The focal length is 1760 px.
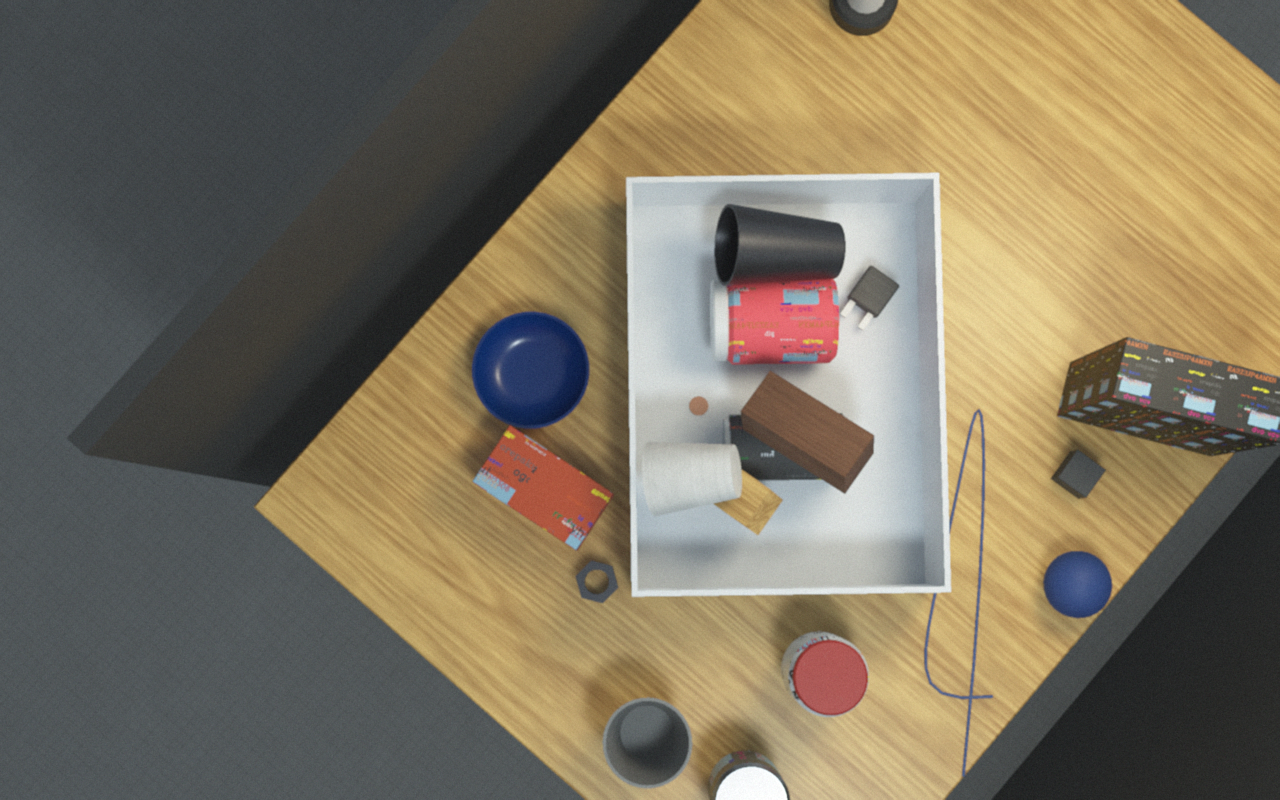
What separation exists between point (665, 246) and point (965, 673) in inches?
20.77

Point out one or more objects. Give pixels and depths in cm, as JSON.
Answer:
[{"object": "block", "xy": [807, 432], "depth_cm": 165.6}]

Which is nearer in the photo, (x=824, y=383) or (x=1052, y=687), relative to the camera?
(x=824, y=383)

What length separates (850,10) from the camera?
5.868 feet

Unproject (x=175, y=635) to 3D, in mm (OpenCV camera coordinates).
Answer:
(-696, 353, 2633)

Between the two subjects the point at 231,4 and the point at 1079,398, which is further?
the point at 231,4

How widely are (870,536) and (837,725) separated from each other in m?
0.192

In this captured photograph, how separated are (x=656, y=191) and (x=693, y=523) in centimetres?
33.5

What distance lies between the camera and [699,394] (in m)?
1.787

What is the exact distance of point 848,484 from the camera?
1673 mm

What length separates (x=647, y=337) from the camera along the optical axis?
70.57 inches

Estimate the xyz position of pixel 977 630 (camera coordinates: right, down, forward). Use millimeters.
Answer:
(339, 232, 1766)

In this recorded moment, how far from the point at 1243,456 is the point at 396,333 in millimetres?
1338

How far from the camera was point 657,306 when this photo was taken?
5.889ft

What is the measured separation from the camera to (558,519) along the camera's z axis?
1712 millimetres

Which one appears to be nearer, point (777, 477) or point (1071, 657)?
point (777, 477)

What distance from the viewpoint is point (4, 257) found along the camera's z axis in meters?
2.683

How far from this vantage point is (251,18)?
2.714m
